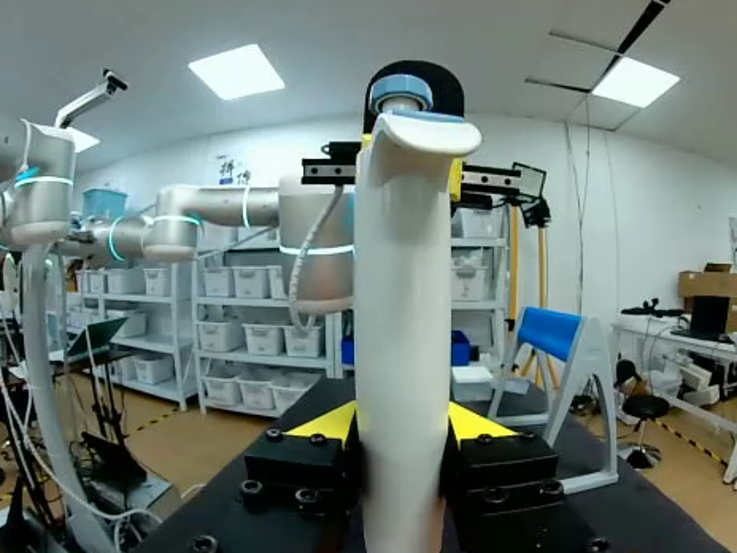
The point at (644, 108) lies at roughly 1.935m from the camera.
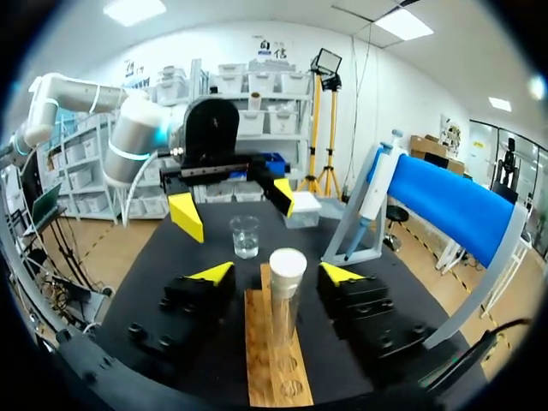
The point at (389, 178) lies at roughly 0.230m from the camera.
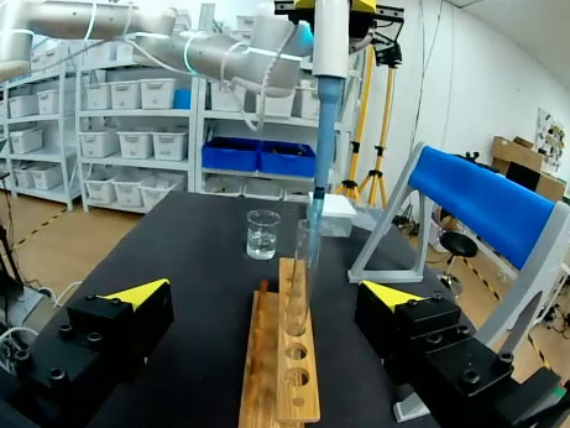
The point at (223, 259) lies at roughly 0.496m from the camera.
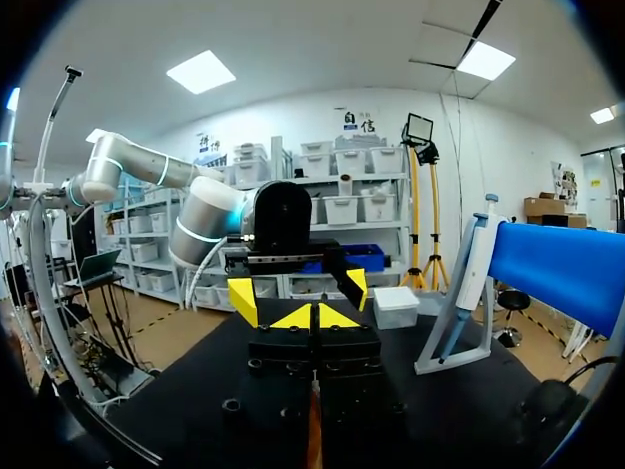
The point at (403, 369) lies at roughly 0.303m from the camera.
